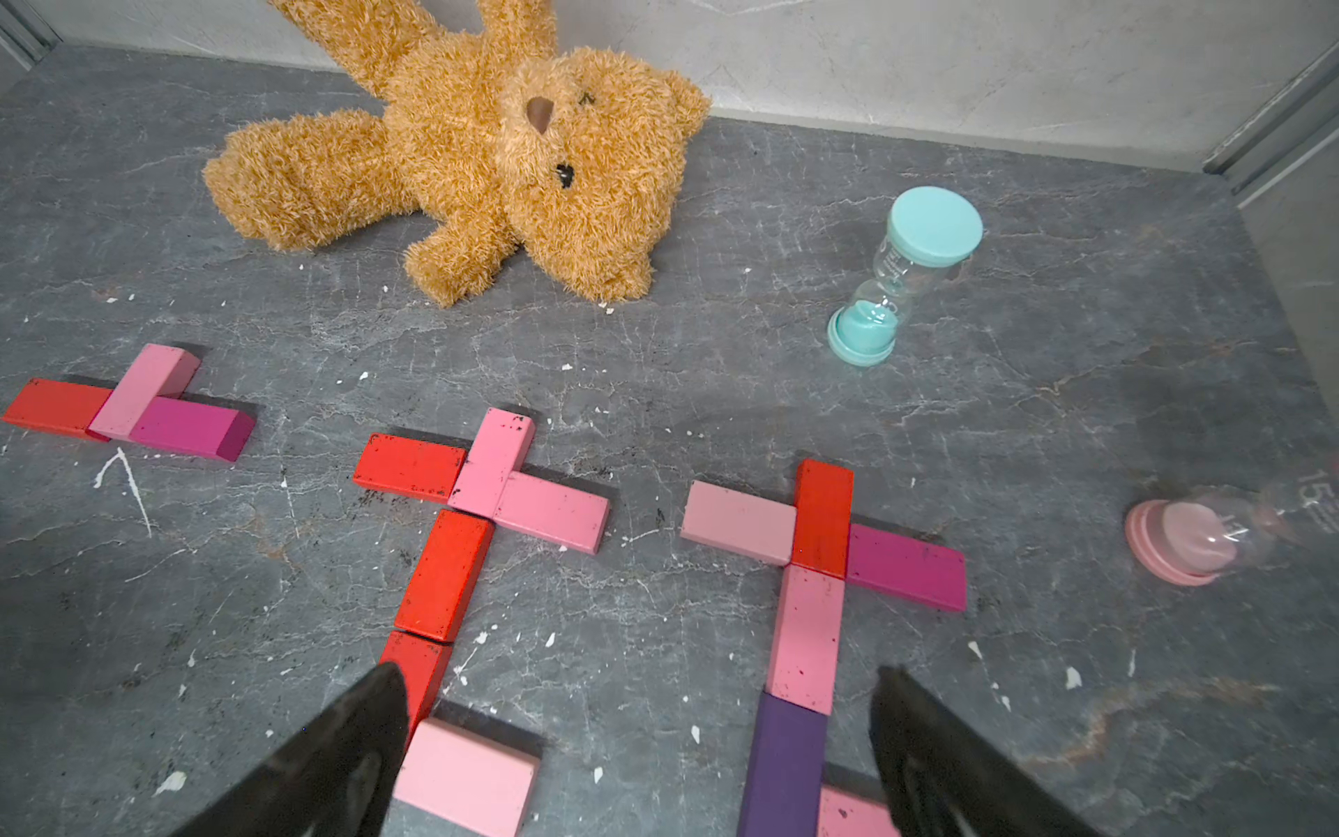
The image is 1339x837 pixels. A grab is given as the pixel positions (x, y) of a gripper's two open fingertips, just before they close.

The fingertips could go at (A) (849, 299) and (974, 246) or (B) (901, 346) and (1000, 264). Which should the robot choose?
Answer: A

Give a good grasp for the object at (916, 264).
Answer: [[854, 236], [964, 295]]

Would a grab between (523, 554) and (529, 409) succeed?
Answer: Yes

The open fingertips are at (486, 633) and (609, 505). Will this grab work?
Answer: No

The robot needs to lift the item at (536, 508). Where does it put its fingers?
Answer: [[412, 517], [538, 417]]

